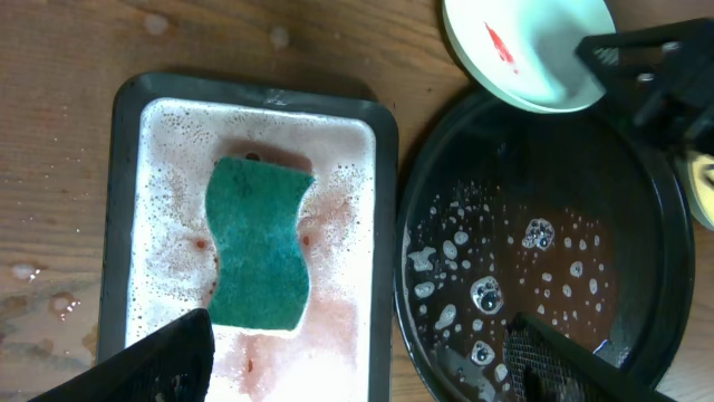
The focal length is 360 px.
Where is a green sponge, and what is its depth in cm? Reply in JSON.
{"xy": [259, 242], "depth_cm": 25.1}
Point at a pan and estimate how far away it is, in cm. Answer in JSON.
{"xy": [123, 223], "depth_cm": 24.1}
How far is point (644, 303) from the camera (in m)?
0.394
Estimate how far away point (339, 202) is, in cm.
28.8
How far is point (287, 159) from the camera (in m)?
0.277
